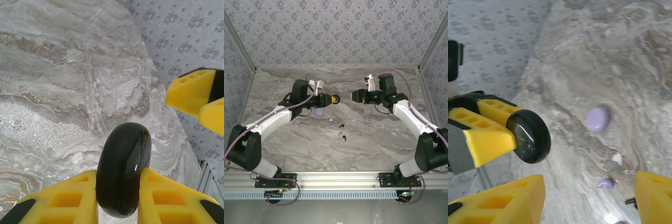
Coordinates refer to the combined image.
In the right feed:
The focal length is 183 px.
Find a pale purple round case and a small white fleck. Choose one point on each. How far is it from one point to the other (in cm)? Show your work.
Pale purple round case: pixel (598, 118), depth ≈ 34.4 cm
Small white fleck: pixel (617, 158), depth ≈ 31.5 cm
Difference in the image plane ≈ 7.5 cm
Depth difference = 34.4 - 31.5 = 2.9 cm
Straight-line distance = sqrt(difference in the image plane^2 + depth difference^2) = sqrt(7.5^2 + 2.9^2) = 8.0 cm
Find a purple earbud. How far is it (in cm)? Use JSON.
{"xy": [605, 184], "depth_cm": 30.8}
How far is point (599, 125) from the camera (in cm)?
33.9
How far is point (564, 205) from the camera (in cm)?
36.6
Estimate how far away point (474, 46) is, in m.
0.618
